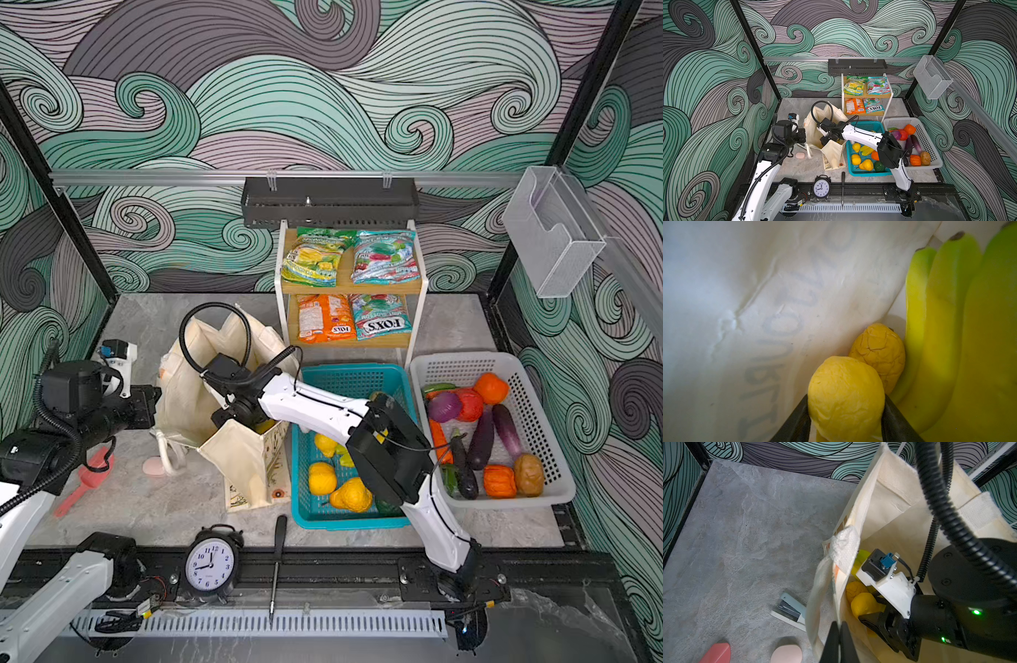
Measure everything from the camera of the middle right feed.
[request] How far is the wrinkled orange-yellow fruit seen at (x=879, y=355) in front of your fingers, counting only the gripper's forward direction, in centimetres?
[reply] 1.7 cm or so.
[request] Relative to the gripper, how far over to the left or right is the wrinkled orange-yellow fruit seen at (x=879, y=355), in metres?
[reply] 0.028 m right, roughly.
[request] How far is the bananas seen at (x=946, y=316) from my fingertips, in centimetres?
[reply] I'd put it at 8.8 cm.
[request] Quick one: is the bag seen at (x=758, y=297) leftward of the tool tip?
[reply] yes
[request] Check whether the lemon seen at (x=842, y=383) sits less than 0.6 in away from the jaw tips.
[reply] no
